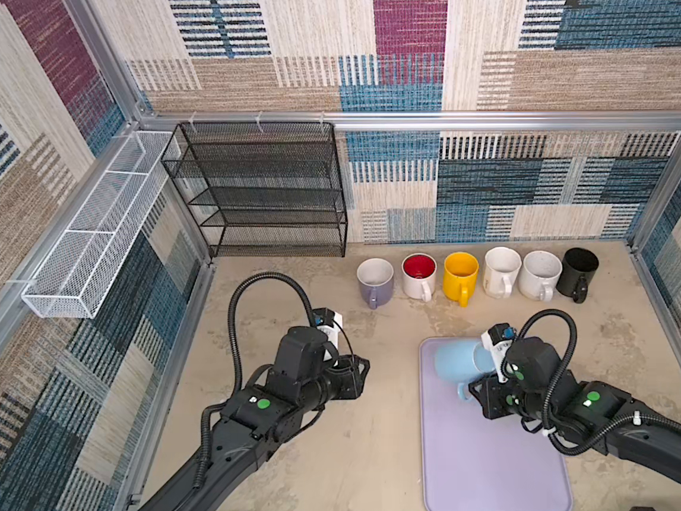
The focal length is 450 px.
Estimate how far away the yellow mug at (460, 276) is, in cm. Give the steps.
Edge pixels: (457, 301), (463, 250)
True size ≈ 12.8 cm
Size in pixels = sqrt((463 - 457)^2 + (301 - 250)^2) = 51 px
Depth = focal length * true size / size in pixels = 450 * 12.8 / 51 = 112.9 cm
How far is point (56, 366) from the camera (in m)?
0.737
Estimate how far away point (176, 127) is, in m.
0.929
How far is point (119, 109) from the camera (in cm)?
91.5
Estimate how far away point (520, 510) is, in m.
0.808
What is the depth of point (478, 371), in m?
0.774
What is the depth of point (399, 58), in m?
0.879
